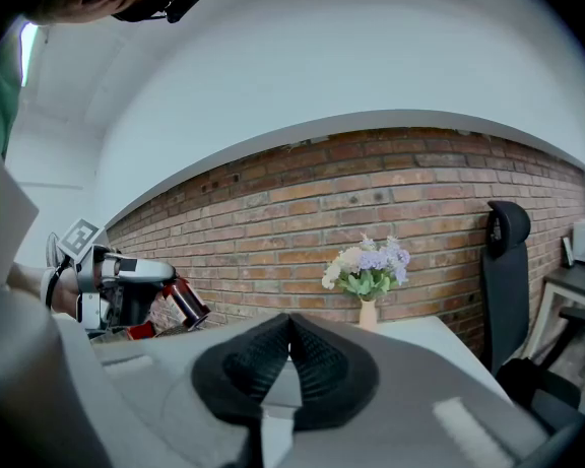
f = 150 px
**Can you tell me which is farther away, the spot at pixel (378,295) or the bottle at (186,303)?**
The spot at pixel (378,295).

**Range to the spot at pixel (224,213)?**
Approx. 63.6 centimetres.

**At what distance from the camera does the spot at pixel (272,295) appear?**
Approx. 58.3 centimetres.

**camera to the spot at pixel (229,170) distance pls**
Approx. 62.3 centimetres.

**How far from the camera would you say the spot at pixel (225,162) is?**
Approx. 57.4 centimetres.

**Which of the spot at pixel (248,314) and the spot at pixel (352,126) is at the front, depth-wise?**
The spot at pixel (352,126).

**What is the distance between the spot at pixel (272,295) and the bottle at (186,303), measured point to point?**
Approx. 44.5 centimetres.

